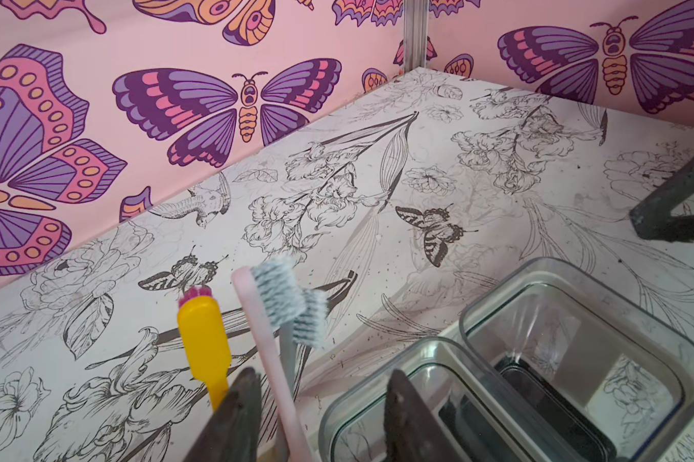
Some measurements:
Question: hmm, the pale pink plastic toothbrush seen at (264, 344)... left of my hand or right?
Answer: Should be left.

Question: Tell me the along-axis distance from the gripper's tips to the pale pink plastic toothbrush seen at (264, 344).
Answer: About 10 mm.

